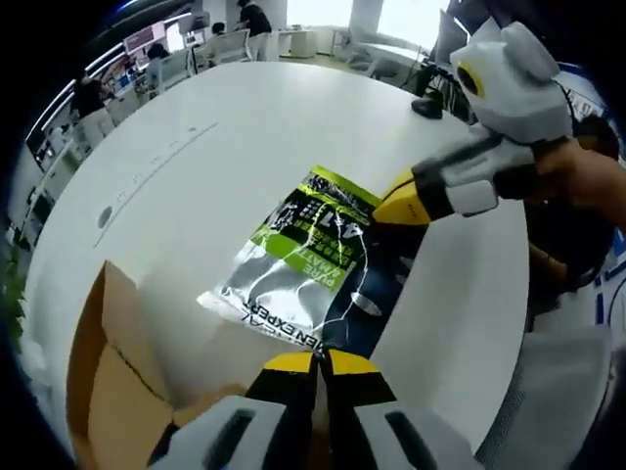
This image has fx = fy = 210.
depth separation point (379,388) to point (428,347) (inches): 3.4
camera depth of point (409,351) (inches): 5.9
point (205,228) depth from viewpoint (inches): 7.2
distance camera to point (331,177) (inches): 6.9
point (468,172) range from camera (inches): 3.6
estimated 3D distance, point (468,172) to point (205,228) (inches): 8.8
